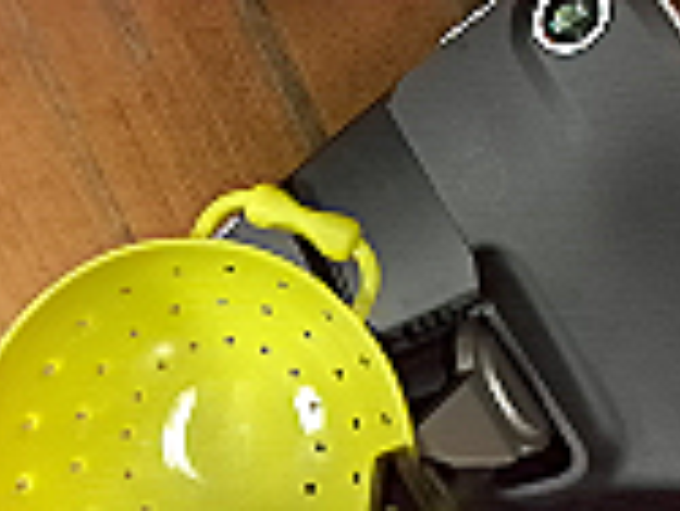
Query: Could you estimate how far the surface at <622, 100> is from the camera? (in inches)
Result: 15.1 in, roughly.
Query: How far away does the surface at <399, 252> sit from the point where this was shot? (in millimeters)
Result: 557 mm or so.
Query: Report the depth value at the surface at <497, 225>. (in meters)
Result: That's 0.452 m.
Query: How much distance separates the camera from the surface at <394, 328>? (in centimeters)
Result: I'd estimate 58.8 cm.
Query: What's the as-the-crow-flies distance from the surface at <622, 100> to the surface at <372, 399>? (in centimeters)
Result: Around 35.8 cm.
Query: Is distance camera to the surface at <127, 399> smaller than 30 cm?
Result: Yes
